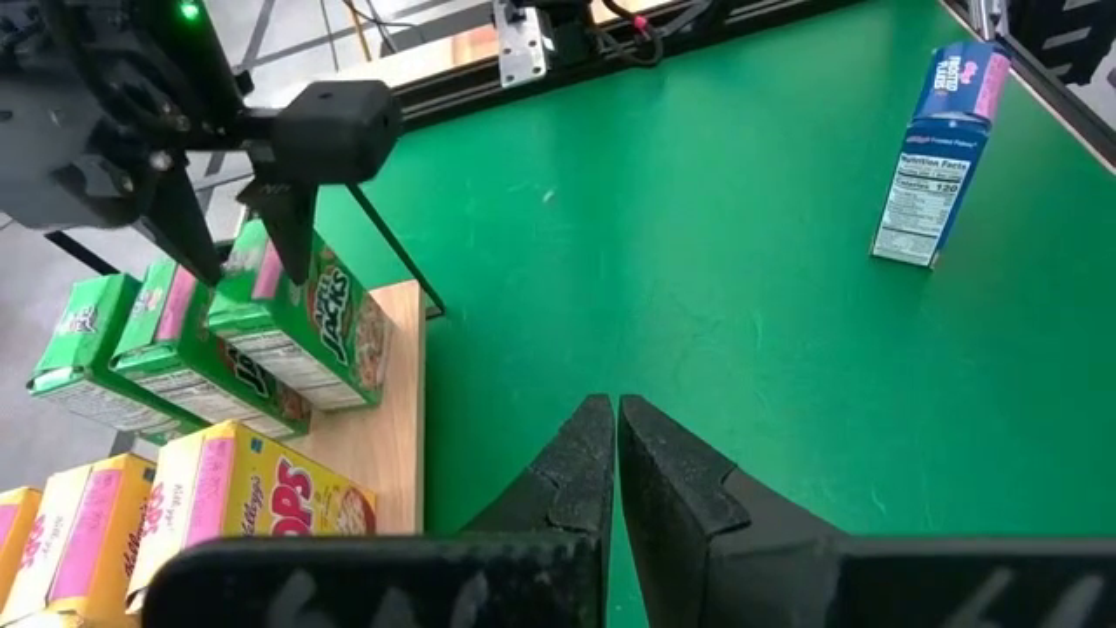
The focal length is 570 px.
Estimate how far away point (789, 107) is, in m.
0.516
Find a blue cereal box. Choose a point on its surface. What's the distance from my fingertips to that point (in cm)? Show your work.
Where the fingertips would meet: pixel (615, 418), depth ~ 11.0 cm
Blue cereal box: pixel (954, 112), depth ~ 30.8 cm
Ahead = object depth - fingertip depth = 30.8 - 11.0 = 19.8 cm
Right of the fingertips ~ 20.6 cm
Down from the fingertips ~ -13.3 cm
Distance = sqrt(ahead**2 + right**2 + down**2) = sqrt(19.8**2 + 20.6**2 + (-13.3)**2) = 31.5 cm
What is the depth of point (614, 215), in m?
0.494
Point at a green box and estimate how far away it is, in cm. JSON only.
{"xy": [75, 381], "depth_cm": 30.1}
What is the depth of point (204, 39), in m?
0.229
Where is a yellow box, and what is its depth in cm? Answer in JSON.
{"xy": [82, 543], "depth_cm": 23.9}
